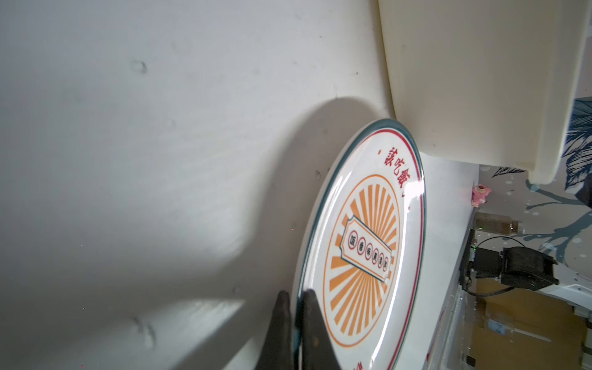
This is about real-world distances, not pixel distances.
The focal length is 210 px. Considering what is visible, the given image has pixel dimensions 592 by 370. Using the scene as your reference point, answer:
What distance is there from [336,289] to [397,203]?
89mm

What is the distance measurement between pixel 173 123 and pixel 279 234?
2.23 inches

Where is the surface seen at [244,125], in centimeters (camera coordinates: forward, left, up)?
(7.4, 1.8, 1.8)

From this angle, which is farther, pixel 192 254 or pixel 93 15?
pixel 192 254

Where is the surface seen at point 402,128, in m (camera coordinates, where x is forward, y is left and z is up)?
(0.142, -0.074, 0.033)

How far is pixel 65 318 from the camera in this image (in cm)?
4.8

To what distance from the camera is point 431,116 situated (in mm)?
143

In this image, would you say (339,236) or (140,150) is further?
(339,236)

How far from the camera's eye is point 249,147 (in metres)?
0.076

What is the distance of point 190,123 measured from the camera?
62 millimetres

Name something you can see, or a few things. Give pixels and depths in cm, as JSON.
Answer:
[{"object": "sunburst plate", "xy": [368, 250], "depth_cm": 14.9}, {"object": "counter", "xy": [128, 160], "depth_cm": 5.3}]

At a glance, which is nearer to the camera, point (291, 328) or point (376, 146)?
point (291, 328)

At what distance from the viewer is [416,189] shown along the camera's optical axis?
187 millimetres

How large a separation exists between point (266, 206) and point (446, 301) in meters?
0.512

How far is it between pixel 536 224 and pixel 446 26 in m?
0.975

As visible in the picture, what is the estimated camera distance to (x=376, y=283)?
162 millimetres

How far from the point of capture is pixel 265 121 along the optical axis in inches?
3.14

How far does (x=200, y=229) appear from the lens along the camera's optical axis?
0.068 metres
